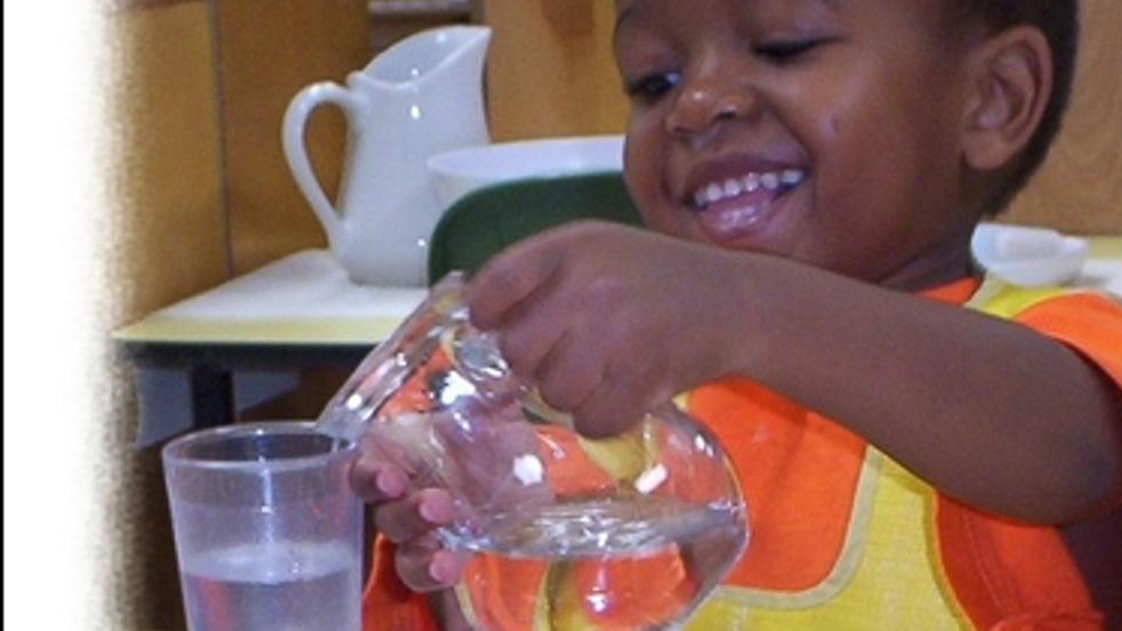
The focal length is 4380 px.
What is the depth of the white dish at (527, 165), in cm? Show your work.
Endpoints: (433, 183), (624, 141)
Physical span ~ 11.2 cm
Span in pixels = sqrt((624 - 433)**2 + (183 - 141)**2) = 196 px
Distance from the camera = focal length * physical span / span in pixels = 4380 * 11.2 / 196 = 250.3 cm
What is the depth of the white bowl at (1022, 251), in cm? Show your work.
Endpoints: (972, 250), (1086, 263)
Physical span ~ 6.4 cm
Span in pixels = sqrt((1086 - 972)**2 + (263 - 250)**2) = 115 px
Distance from the camera = focal length * physical span / span in pixels = 4380 * 6.4 / 115 = 243.8 cm
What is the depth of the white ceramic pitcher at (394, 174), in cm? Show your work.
Endpoints: (417, 33), (416, 288)
Physical span ~ 15.9 cm
Span in pixels = sqrt((417 - 416)**2 + (288 - 33)**2) = 255 px
Distance from the camera = focal length * physical span / span in pixels = 4380 * 15.9 / 255 = 273.1 cm
